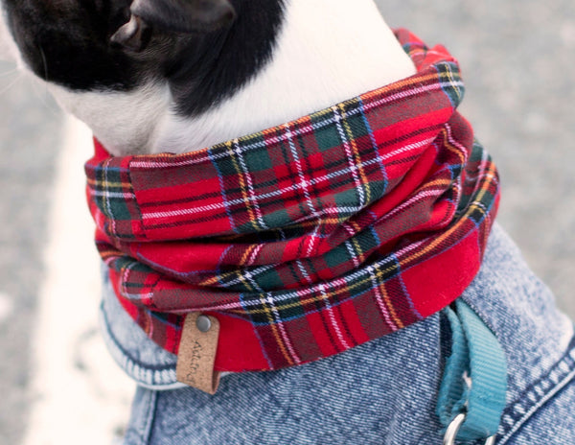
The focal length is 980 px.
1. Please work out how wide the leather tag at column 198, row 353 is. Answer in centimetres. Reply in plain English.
Measured across, the leather tag at column 198, row 353 comes to 1.6 cm.
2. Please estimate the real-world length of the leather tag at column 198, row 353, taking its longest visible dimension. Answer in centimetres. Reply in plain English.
The physical length of the leather tag at column 198, row 353 comes to roughly 3.2 cm.
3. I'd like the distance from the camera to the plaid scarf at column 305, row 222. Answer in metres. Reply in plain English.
The estimated depth of the plaid scarf at column 305, row 222 from the camera is 0.399 m.
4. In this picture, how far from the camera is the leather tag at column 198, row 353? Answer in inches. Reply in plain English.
The distance from the camera to the leather tag at column 198, row 353 is 16.4 in.
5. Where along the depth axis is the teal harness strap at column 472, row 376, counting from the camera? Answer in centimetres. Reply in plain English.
The teal harness strap at column 472, row 376 appears at a camera distance of 39.4 cm.
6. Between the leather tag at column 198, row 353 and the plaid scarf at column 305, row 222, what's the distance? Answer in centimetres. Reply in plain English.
The real-world distance between the leather tag at column 198, row 353 and the plaid scarf at column 305, row 222 is approximately 7.4 cm.
